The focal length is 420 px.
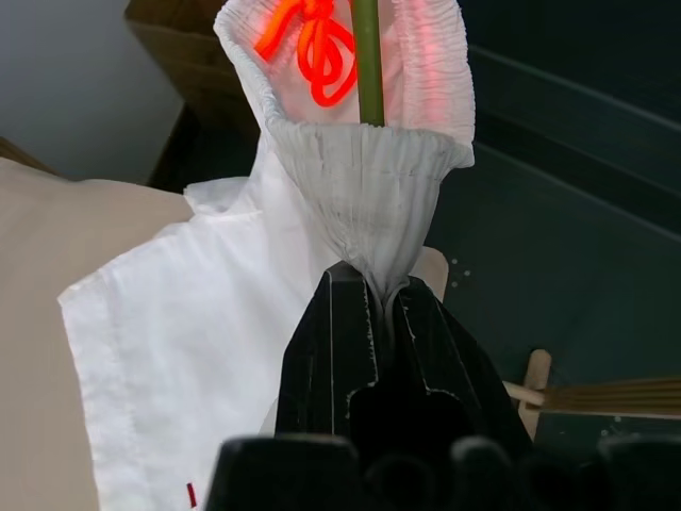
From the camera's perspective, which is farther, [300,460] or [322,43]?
[322,43]

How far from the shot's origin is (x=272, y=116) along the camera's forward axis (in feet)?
0.315

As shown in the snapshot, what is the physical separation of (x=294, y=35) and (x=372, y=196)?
82 mm

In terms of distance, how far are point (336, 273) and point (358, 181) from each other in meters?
0.018

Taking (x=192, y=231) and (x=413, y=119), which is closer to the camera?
(x=413, y=119)

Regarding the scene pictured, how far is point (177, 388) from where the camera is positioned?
265 millimetres

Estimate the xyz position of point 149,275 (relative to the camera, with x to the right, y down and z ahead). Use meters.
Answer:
(-0.130, 0.015, 0.295)

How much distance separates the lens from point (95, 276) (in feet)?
0.984

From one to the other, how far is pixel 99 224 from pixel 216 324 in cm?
13.0

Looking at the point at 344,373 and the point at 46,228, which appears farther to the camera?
the point at 46,228

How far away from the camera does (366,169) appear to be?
0.246 feet

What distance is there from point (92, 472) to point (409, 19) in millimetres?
293

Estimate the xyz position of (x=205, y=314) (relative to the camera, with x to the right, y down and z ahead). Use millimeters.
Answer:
(-86, 41, 280)

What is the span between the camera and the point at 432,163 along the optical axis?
7.6 centimetres

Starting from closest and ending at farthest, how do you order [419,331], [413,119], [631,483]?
1. [631,483]
2. [419,331]
3. [413,119]

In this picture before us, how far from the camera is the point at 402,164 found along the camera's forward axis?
7.4 cm

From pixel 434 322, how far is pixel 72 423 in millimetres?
284

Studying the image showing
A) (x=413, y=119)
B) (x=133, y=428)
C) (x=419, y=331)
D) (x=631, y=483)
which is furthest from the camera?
(x=133, y=428)

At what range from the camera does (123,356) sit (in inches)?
10.87

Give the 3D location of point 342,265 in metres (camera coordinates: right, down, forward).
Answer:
(0.002, 0.002, 0.084)

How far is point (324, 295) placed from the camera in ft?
0.243

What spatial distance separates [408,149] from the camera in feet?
0.239

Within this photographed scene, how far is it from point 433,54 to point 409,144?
54 mm
